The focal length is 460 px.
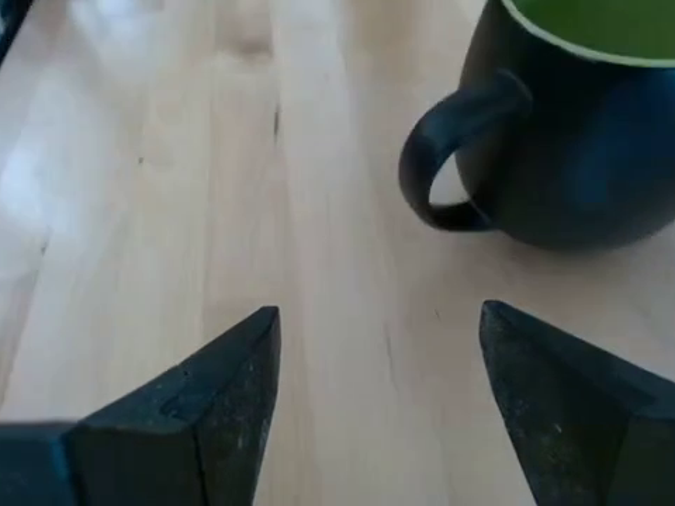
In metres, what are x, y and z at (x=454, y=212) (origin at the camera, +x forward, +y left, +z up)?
(0.192, -0.048, 0.017)

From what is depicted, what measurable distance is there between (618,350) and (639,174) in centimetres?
7.6

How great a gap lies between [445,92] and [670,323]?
17.8 centimetres

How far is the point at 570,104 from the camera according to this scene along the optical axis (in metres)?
0.14

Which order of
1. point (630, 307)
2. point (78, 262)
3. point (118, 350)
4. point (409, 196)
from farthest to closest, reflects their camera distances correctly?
point (78, 262) → point (118, 350) → point (630, 307) → point (409, 196)

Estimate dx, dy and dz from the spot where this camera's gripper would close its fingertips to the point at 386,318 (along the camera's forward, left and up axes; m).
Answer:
(0.099, -0.011, -0.011)

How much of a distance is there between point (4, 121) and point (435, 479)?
1.233 feet

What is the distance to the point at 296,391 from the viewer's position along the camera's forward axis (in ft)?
0.64

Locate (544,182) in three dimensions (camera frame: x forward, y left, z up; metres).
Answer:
(0.161, -0.072, 0.025)

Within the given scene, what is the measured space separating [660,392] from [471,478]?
118 mm

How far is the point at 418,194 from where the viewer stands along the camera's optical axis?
165mm

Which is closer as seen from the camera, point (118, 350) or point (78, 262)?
point (118, 350)

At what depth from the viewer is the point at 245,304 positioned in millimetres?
222

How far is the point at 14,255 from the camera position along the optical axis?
26.1cm

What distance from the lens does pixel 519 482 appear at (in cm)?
16.5

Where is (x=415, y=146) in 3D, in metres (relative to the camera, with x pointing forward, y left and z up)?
(0.157, -0.026, 0.036)

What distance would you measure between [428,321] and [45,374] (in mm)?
179

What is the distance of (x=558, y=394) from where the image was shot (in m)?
0.08

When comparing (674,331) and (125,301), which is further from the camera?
(125,301)

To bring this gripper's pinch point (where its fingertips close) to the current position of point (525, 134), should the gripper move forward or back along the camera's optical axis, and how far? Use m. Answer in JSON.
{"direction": "forward", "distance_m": 0.046}

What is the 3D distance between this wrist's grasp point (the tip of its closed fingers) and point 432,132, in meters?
0.07

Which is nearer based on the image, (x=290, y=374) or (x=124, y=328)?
(x=290, y=374)

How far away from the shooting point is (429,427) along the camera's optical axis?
18.0 centimetres

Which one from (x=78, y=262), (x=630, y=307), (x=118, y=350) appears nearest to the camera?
(x=630, y=307)

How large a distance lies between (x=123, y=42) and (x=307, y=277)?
292mm

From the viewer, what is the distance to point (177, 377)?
71 millimetres

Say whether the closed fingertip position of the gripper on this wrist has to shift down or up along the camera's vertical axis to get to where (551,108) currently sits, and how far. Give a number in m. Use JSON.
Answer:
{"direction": "up", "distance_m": 0.064}
